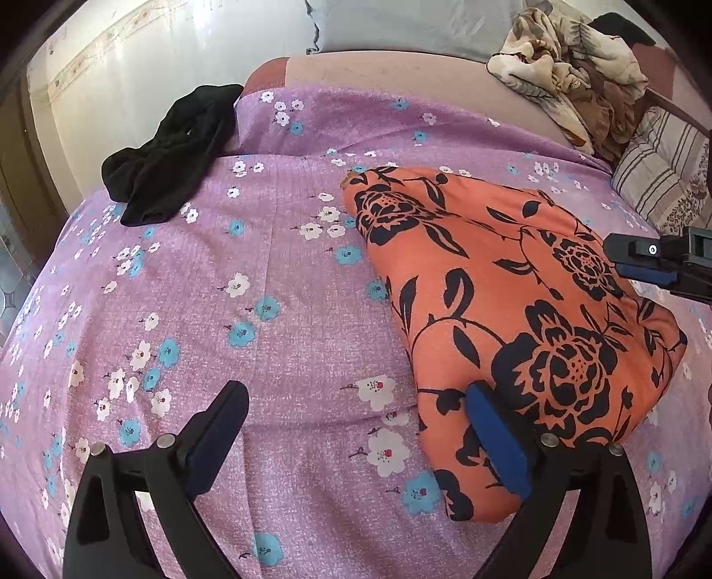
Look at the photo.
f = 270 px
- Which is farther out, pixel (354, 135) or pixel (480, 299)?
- Pixel (354, 135).
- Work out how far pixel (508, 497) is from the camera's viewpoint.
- 7.3 cm.
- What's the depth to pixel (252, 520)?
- 10.3 cm.
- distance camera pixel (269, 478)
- 12.0 cm.
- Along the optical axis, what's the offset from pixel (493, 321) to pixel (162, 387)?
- 3.9 cm.
